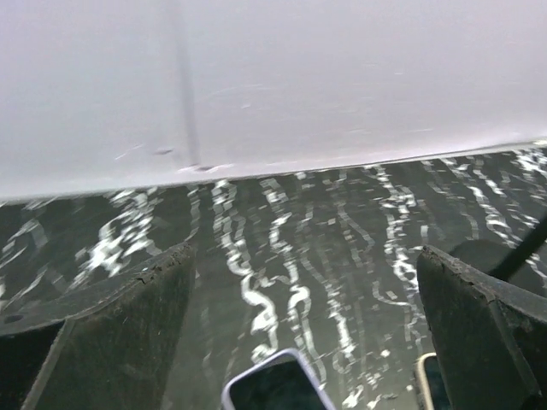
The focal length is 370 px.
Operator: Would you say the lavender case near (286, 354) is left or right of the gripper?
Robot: Left
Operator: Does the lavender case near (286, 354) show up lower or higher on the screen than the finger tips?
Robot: Lower
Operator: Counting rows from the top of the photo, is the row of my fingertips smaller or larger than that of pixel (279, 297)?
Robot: Smaller
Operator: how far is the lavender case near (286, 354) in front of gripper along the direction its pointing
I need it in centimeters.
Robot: 3.0 centimeters
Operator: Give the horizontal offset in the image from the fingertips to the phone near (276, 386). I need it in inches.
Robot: 1.1 inches left
